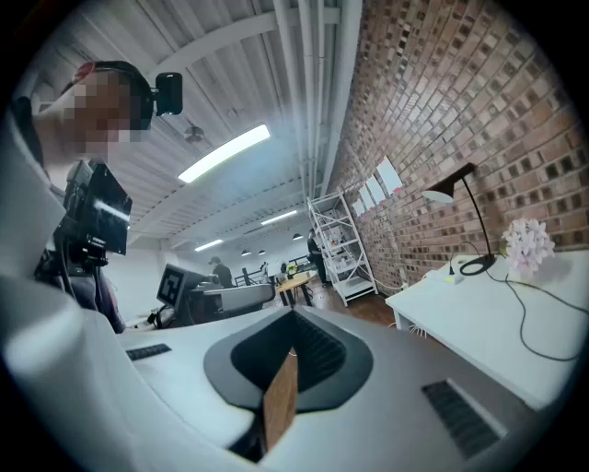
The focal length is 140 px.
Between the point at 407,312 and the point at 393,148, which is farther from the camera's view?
the point at 393,148

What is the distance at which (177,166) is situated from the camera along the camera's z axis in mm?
1667

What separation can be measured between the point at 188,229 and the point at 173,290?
4.716 meters

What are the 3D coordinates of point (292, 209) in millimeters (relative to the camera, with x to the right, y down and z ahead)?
(-40, -750, 4228)

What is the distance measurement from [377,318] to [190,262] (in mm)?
5529

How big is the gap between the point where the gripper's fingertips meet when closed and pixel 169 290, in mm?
194

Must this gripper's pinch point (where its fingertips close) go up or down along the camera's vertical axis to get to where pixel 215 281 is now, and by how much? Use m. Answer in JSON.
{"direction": "down", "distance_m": 0.034}

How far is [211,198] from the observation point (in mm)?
2895

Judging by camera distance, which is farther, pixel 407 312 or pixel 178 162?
pixel 178 162

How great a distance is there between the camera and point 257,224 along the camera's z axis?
4389 mm

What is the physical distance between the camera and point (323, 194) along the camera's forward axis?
370.0 centimetres

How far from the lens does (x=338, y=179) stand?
2250 mm

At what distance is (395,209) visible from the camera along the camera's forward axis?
1102 mm

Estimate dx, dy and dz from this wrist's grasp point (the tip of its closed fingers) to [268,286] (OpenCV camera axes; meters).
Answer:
(-0.031, 0.025, 0.092)

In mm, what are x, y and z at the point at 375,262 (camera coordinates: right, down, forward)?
(1202, 411, 1828)

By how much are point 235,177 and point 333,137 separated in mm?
1943

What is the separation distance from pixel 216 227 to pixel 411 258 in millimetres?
4286

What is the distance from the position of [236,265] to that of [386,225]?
456.9cm

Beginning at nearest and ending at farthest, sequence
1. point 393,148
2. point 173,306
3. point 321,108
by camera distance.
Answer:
point 173,306
point 393,148
point 321,108

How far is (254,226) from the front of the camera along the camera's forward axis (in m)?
4.395

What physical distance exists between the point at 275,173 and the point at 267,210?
1464mm

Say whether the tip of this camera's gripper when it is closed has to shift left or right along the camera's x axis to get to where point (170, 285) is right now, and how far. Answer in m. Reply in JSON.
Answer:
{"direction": "left", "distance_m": 0.181}

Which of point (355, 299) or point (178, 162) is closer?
point (178, 162)

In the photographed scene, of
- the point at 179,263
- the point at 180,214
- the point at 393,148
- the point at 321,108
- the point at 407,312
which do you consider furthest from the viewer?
the point at 179,263

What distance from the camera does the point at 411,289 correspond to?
536 millimetres

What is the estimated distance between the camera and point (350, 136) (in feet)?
4.372

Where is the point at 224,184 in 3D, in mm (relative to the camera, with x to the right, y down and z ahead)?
(-1440, -1021, 2619)
